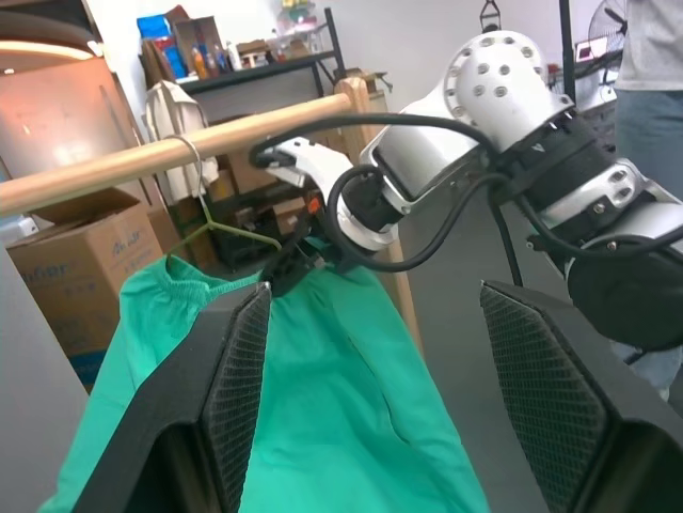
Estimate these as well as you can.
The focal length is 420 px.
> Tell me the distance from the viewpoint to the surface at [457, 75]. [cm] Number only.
26.6
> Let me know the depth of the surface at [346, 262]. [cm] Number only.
31.6
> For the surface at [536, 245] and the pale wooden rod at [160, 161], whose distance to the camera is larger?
pale wooden rod at [160, 161]
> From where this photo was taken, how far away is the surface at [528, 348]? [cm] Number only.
8.3
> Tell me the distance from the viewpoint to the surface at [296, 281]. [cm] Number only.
32.6
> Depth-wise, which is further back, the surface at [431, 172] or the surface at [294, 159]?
surface at [294, 159]
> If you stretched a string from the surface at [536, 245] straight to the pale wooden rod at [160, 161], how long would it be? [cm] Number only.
31.9
